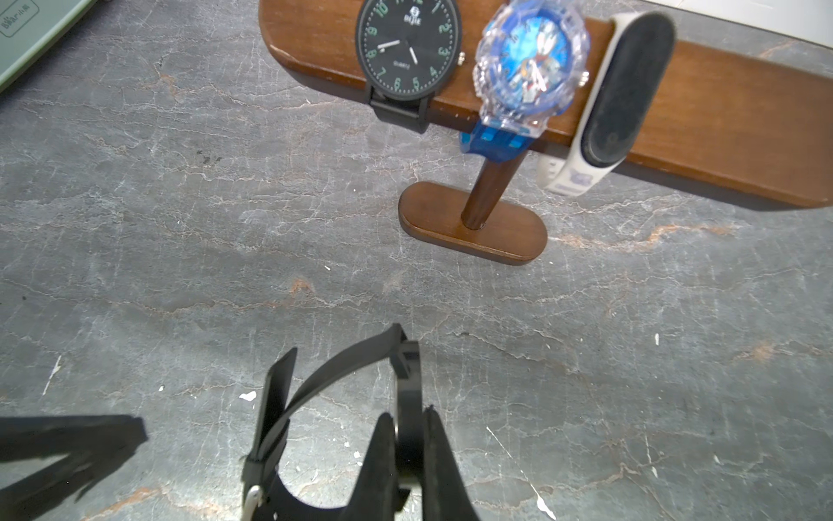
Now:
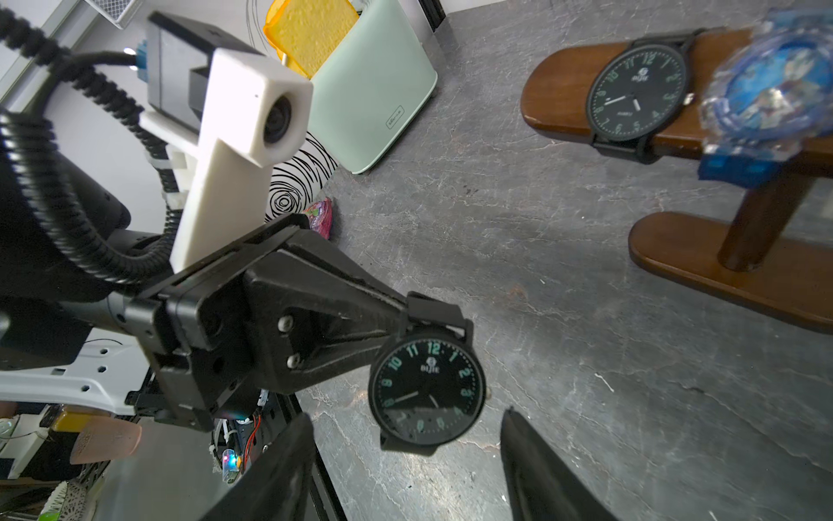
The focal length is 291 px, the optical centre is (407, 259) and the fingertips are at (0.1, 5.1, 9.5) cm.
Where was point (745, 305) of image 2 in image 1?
[480, 255]
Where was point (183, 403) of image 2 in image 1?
out of view
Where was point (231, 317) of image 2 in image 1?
out of view
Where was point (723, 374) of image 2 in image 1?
[477, 313]
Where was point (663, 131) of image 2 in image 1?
[440, 95]
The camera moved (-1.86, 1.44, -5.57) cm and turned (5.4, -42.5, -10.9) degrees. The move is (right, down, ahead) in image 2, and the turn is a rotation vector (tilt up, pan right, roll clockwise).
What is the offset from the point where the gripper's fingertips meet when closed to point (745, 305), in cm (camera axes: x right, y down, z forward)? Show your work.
Same point in image 1: (480, 255)
Lens distortion: small
Corrected for the turn = (480, 255) rotated by (-5.4, 42.5, 10.9) degrees = (843, 349)
Parallax in x = 843 - 745 = 98 px
Pixels from centre = 843 - 407 = 436 px
Depth = (focal length * move right - pixels from centre * move ahead) / parallax = (291 * (-1.86) - 436 * (-5.57)) / 98 = (-541.26 - (-2428.52)) / 98 = 1887.26 / 98 = 19.3 cm
Right of the camera ≈ 22.4 cm
Down from the camera ≈ 2.8 cm
From the fingertips = (right, down, depth) - fingertips = (22.4, 2.8, 19.3) - (0.1, 5.1, 9.5) = (22.3, -2.3, 9.8) cm
Would the fingertips close on that exact spot? no
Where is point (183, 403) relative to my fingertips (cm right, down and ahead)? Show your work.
Same point in image 1: out of view, so can't triangulate
Depth ≈ 11.8 cm
Right of the camera ≈ -9.1 cm
Down from the camera ≈ 5.5 cm
From the fingertips = (right, down, depth) - fingertips = (-9.1, 5.5, 11.8) - (0.1, 5.1, 9.5) = (-9.2, 0.4, 2.3) cm
Would the fingertips close on that exact spot? no
